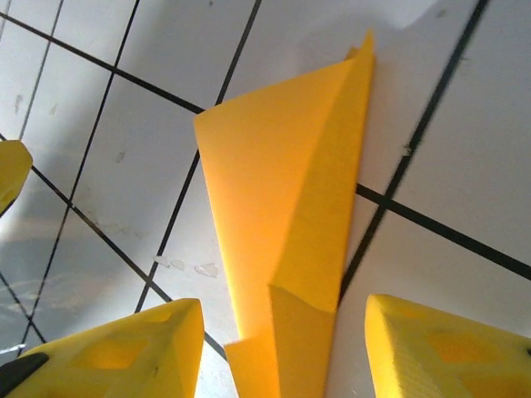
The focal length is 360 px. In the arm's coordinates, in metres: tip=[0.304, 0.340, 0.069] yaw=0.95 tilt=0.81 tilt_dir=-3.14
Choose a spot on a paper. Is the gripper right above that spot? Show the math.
Paper: pixel (279, 145)
Spot straight below the gripper: (358, 289)
Gap right in the picture ≈ -0.025 m
Gap up in the picture ≈ 0.059 m
Picture right, in the arm's axes = (cos(yaw), sin(yaw)) = (cos(0.95), sin(0.95)) = (0.582, 0.813)
Picture up, in the arm's axes = (-sin(yaw), cos(yaw)) = (-0.813, 0.582)
Move = gap right × picture right + gap up × picture up = -0.025 × (0.582, 0.813) + 0.059 × (-0.813, 0.582) = (-0.063, 0.014) m
New position = tip + move = (0.304, 0.340) + (-0.063, 0.014) = (0.241, 0.354) m
Length of the move = √((-0.063)² + 0.014²) = 0.065 m
Lined up (within 0.02 m)? 0.065 ≥ 0.02, so no
